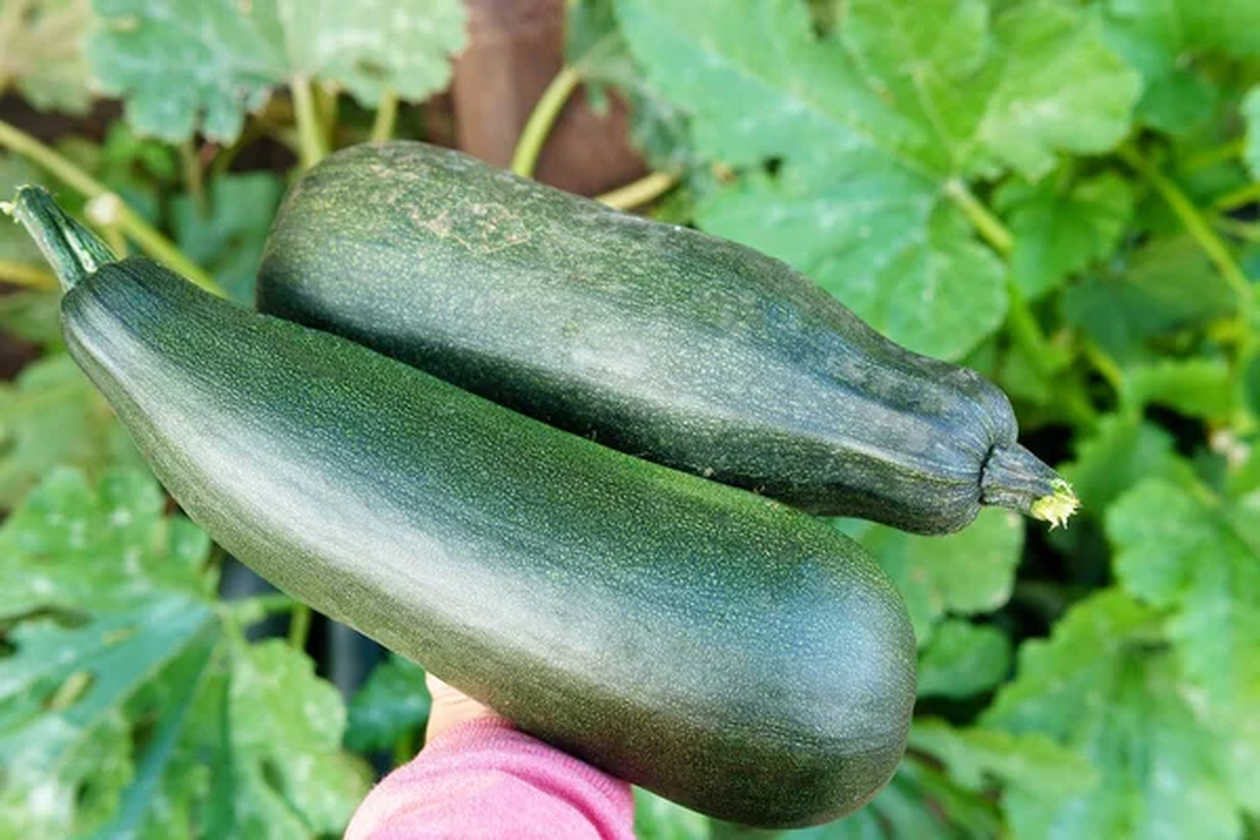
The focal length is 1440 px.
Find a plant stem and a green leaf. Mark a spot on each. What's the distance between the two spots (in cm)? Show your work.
Plant stem: at (1193, 225), depth ≈ 65.7 cm
Green leaf: at (948, 565), depth ≈ 62.7 cm
Offset in the image plane ≈ 19.3 cm
Depth offset = 65.7 - 62.7 = 3.0 cm
Total distance = √(offset in the image plane² + depth offset²) = √(19.3² + 3.0²) = 19.5 cm
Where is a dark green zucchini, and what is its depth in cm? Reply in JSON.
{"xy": [509, 549], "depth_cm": 43.7}
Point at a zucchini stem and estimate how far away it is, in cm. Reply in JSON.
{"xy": [542, 120], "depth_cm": 69.7}
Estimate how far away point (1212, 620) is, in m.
0.597
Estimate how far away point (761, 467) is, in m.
0.468
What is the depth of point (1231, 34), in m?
0.601
